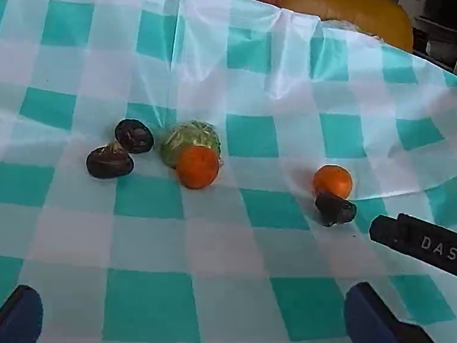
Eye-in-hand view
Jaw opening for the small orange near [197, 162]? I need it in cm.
Maybe 3.8 cm.

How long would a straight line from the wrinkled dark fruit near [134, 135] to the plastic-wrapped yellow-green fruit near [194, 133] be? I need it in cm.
That's roughly 6.0 cm.

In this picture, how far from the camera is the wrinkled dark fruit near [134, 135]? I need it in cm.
Depth: 36.4 cm.

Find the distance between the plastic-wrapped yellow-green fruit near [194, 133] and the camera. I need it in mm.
It's roughly 358 mm from the lens.

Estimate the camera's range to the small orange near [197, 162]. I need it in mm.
I'd say 324 mm.

